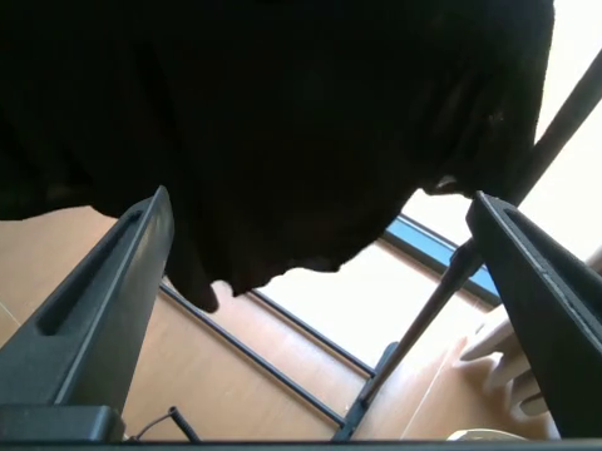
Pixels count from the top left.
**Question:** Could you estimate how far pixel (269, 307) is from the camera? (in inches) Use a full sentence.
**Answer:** Pixel (269, 307) sits 48.5 inches from the camera.

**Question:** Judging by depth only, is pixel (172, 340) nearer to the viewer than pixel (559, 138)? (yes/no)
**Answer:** no

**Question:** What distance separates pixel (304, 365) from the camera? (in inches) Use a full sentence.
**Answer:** The z-distance from the camera to pixel (304, 365) is 45.1 inches.

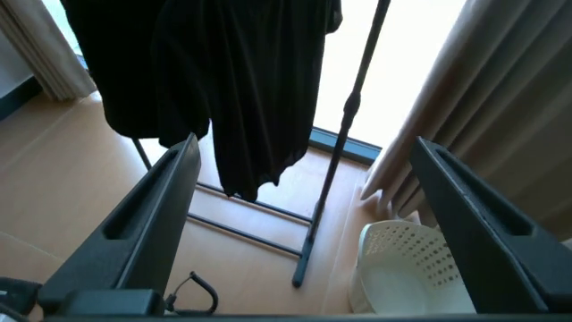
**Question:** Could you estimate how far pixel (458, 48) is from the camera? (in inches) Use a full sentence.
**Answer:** Pixel (458, 48) sits 29.2 inches from the camera.

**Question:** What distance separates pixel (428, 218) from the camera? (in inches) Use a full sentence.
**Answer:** The z-distance from the camera to pixel (428, 218) is 49.2 inches.

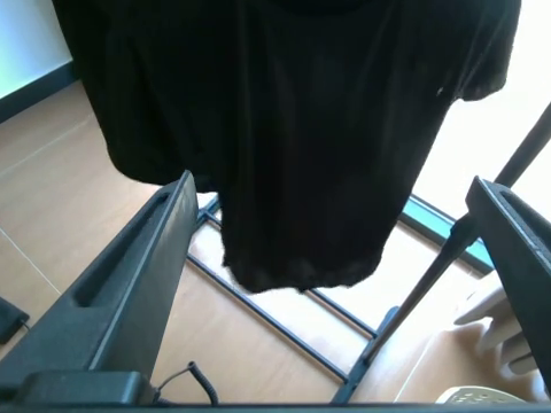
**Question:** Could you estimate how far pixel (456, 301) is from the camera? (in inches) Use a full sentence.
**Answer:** Pixel (456, 301) sits 46.8 inches from the camera.

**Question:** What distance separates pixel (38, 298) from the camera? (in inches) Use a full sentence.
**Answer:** The z-distance from the camera to pixel (38, 298) is 49.0 inches.

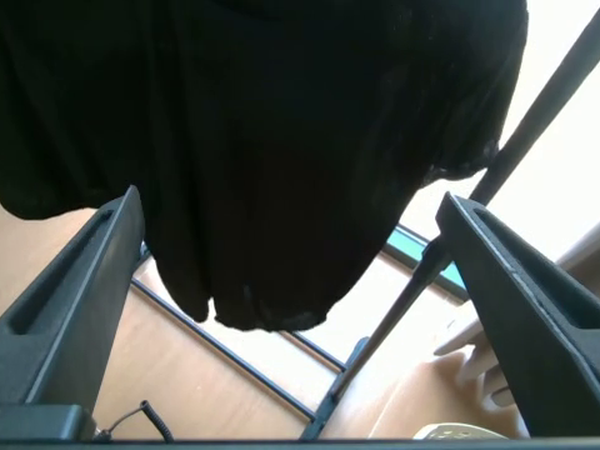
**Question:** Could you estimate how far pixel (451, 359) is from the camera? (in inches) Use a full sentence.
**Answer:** Pixel (451, 359) sits 48.4 inches from the camera.

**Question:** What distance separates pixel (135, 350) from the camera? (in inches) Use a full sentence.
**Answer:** The z-distance from the camera to pixel (135, 350) is 44.1 inches.

